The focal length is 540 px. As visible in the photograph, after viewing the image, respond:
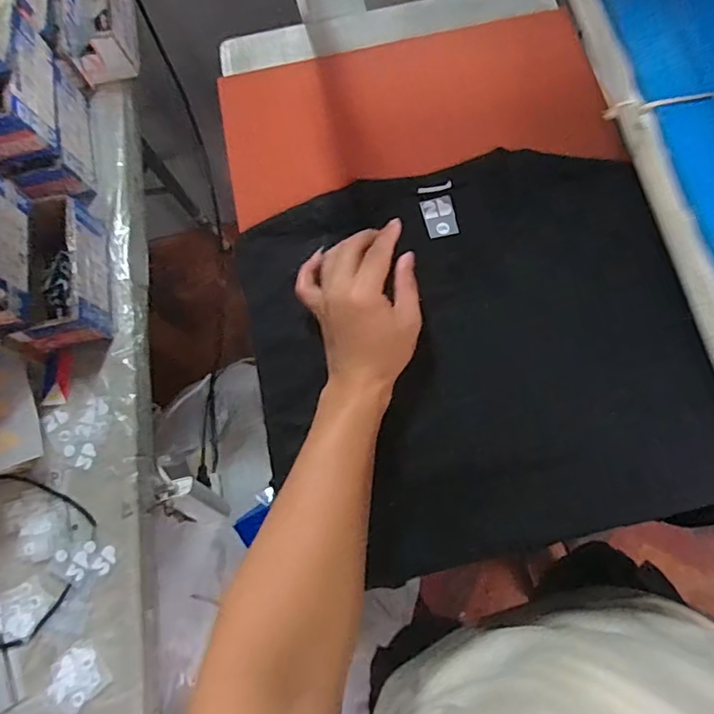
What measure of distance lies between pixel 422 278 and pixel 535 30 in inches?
12.56

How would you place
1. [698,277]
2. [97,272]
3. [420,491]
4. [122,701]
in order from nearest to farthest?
[698,277], [420,491], [122,701], [97,272]

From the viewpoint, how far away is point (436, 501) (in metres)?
0.480

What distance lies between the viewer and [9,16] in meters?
0.597

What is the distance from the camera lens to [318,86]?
0.569 meters

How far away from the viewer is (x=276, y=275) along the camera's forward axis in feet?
1.741

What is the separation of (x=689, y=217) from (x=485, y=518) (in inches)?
11.77

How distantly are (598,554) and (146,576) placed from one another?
59.2 cm

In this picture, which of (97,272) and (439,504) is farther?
(97,272)

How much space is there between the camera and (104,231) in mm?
699

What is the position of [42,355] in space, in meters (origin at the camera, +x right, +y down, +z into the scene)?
(-0.355, -0.005, 0.660)

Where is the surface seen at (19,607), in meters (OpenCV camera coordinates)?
(-0.343, 0.254, 0.624)

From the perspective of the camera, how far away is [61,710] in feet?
1.927

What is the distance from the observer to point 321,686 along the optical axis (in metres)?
0.322

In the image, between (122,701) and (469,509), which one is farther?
(122,701)

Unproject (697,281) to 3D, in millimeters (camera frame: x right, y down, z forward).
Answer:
(259, -58, 387)

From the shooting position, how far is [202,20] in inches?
35.12

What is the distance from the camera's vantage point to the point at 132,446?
655 mm

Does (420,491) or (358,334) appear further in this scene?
(420,491)

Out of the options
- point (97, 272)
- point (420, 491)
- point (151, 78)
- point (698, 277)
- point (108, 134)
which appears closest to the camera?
point (698, 277)

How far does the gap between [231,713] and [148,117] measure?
0.955 meters

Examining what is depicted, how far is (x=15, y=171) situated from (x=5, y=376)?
9.06 inches

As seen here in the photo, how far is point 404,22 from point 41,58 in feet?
1.450
